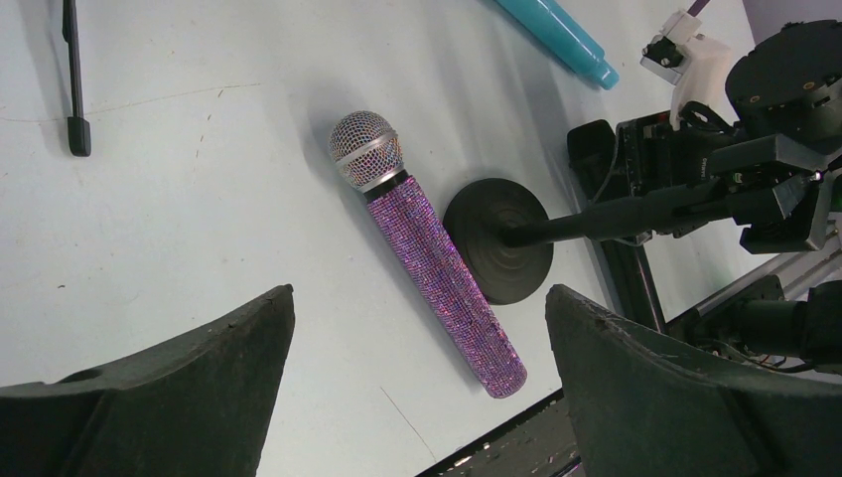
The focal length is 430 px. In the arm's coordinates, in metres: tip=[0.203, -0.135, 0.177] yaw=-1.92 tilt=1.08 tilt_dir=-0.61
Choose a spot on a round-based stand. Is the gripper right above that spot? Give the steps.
Round-based stand: pixel (495, 204)
Where the gripper would land: (318, 299)
Error right in the image ≈ 0.142 m
Error up in the image ≈ 0.080 m
Image right, in the arm's axes = (cos(yaw), sin(yaw)) = (cos(-1.92), sin(-1.92)) = (-0.342, -0.940)
Image up, in the arm's axes = (-sin(yaw), cos(yaw)) = (0.940, -0.342)
Move = error right * image right + error up * image up = 0.142 * (-0.342, -0.940) + 0.080 * (0.940, -0.342) = (0.027, -0.161) m
Target = tip + move = (0.203, -0.135) + (0.027, -0.161) = (0.230, -0.296) m
Length of the move = sqrt(0.027^2 + (-0.161)^2) = 0.163 m
Lined up (within 0.02 m)? 0.163 >= 0.02, so no
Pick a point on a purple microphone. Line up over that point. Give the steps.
Purple microphone: pixel (366, 154)
Where the gripper would land: (318, 299)
Error right in the image ≈ 0.020 m
Error up in the image ≈ 0.095 m
Image right, in the arm's axes = (cos(yaw), sin(yaw)) = (cos(-1.92), sin(-1.92)) = (-0.342, -0.940)
Image up, in the arm's axes = (-sin(yaw), cos(yaw)) = (0.940, -0.342)
Move = error right * image right + error up * image up = 0.020 * (-0.342, -0.940) + 0.095 * (0.940, -0.342) = (0.082, -0.051) m
Target = tip + move = (0.203, -0.135) + (0.082, -0.051) = (0.285, -0.186) m
Length of the move = sqrt(0.082^2 + (-0.051)^2) = 0.097 m
Already lined up (within 0.02 m)? 0.097 >= 0.02, so no
